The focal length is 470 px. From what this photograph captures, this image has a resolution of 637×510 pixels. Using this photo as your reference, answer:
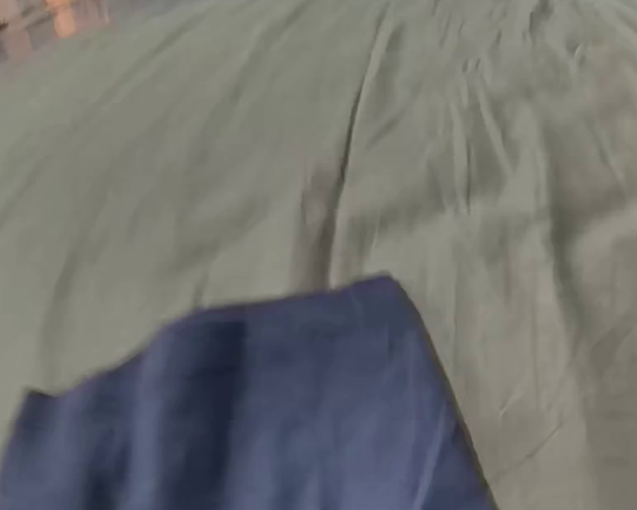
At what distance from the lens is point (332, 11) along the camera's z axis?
0.518 m

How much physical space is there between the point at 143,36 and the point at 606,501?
0.709 metres

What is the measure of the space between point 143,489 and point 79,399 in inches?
2.16

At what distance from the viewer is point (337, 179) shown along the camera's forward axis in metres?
0.258

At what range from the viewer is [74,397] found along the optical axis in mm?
186

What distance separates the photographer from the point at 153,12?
2.395ft

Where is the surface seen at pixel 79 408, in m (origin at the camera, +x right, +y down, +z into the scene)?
(-0.105, 0.057, 0.180)

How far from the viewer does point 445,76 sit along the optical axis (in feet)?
1.124

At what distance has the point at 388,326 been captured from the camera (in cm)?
17.8

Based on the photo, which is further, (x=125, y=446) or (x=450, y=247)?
(x=450, y=247)

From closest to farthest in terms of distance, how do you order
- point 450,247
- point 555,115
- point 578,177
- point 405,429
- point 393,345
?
point 405,429
point 393,345
point 450,247
point 578,177
point 555,115

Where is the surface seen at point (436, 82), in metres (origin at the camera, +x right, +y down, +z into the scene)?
(0.080, -0.132, 0.336)

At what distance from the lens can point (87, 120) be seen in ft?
1.340

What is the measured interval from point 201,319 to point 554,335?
14.3cm

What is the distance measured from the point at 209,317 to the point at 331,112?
0.592 feet

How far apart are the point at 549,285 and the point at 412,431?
8.9 centimetres

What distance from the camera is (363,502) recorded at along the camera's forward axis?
0.134 metres

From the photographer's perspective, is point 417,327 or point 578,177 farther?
point 578,177

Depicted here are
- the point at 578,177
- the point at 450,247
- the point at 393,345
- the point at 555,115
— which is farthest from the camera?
the point at 555,115

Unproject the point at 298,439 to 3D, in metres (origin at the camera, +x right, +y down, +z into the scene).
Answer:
(-0.009, 0.062, 0.154)

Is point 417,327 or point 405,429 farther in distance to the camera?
point 417,327

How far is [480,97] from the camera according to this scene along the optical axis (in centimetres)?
31.1

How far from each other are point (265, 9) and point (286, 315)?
20.49 inches
